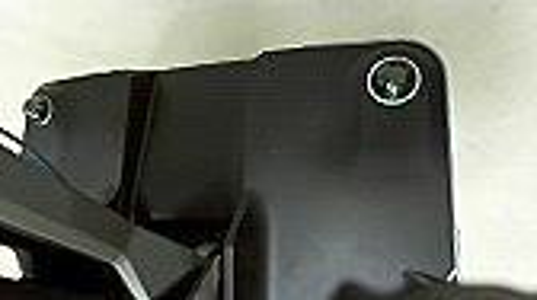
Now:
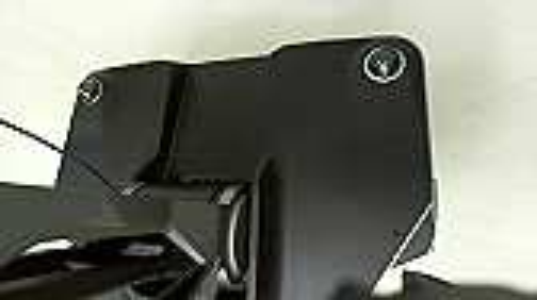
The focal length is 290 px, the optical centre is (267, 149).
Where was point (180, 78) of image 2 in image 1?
[145, 89]
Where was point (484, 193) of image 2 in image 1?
[507, 209]
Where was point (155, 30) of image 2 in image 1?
[124, 20]
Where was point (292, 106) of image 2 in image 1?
[276, 135]
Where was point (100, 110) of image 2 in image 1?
[52, 132]
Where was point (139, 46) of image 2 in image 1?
[108, 39]
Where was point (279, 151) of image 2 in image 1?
[261, 194]
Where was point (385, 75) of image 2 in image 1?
[394, 94]
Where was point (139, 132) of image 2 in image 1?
[96, 162]
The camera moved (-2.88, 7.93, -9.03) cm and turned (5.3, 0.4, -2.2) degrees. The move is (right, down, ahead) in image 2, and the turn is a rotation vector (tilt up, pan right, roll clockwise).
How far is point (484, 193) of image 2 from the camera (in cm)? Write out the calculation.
Match in image 1: (507, 209)
Lens distortion: small
With the camera's turn undone = (507, 209) rotated by (-5.3, -0.4, 2.2) degrees = (507, 247)
Shift in y = 247 - 193 = 54 px
Pixels from centre = 247 - 149 = 98 px
Depth = (focal length · move down - pixels from centre · move ahead) / shift = (290 · 7.93 - 98 · (-9.03)) / 54 = (2299.7 - (-884.94)) / 54 = 3184.64 / 54 = 59.0 cm
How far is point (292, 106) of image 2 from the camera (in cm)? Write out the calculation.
Match in image 1: (276, 135)
Lens distortion: small
With the camera's turn undone = (276, 135) rotated by (-5.3, -0.4, 2.2) degrees = (274, 162)
Shift in y = 162 - 106 = 56 px
Pixels from centre = 162 - 149 = 13 px
Depth = (focal length · move down - pixels from centre · move ahead) / shift = (290 · 7.93 - 13 · (-9.03)) / 56 = (2299.7 - (-117.39)) / 56 = 2417.09 / 56 = 43.2 cm
